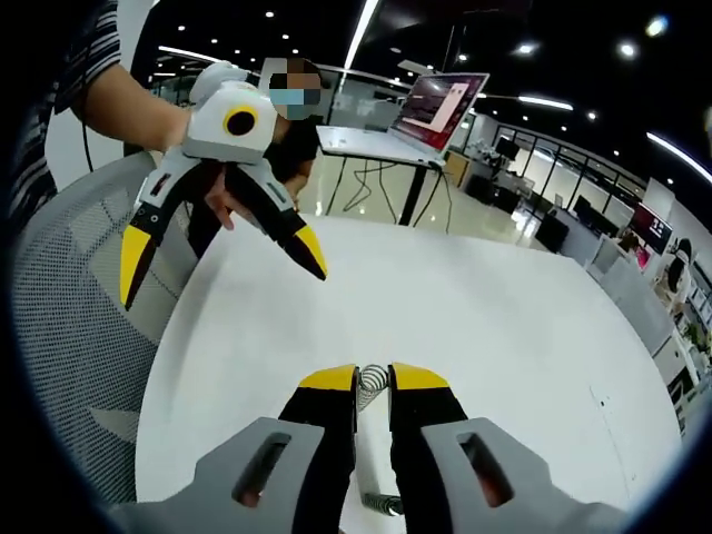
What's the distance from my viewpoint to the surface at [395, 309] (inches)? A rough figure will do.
The camera is 11 inches from the surface at [395, 309].
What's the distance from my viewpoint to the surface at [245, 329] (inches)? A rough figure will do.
The camera is 8 inches from the surface at [245, 329].
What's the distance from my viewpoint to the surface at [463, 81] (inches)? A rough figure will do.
The camera is 16 inches from the surface at [463, 81].
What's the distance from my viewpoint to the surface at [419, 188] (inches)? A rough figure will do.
The camera is 28 inches from the surface at [419, 188].
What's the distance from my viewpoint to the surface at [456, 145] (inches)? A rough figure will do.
The camera is 196 inches from the surface at [456, 145].
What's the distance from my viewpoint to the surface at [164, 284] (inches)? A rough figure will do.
The camera is 8 inches from the surface at [164, 284].
